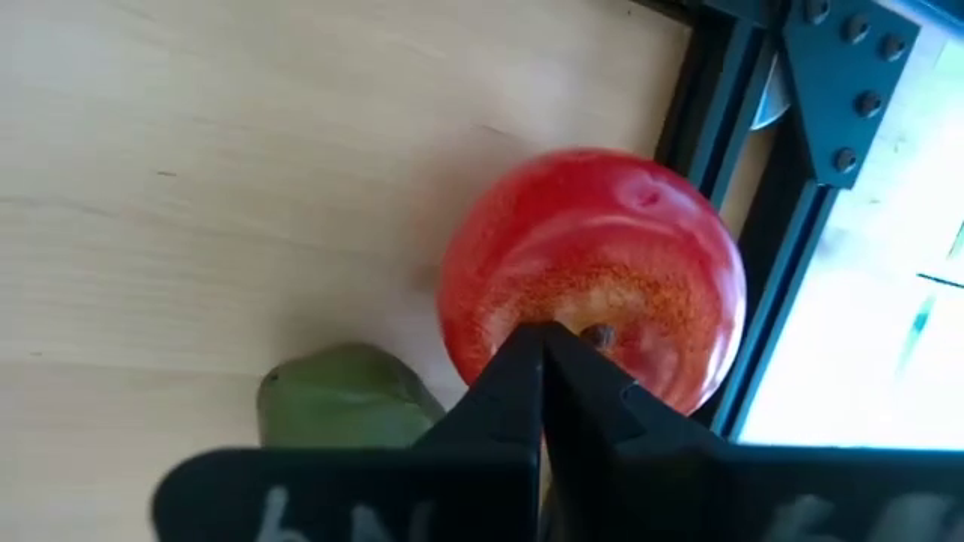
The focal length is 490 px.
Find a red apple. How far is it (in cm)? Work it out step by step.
Pixel: (594, 271)
Endpoints: (445, 253), (745, 296)
Span in the image = sqrt((745 - 445)^2 + (296 - 253)^2) = 303 px
True span ≈ 7.5 cm
Distance = focal length * true span / span in the image = 490 * 7.5 / 303 = 12.1 cm
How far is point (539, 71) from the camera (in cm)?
15.8
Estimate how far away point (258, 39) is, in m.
0.14
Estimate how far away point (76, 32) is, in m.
0.12
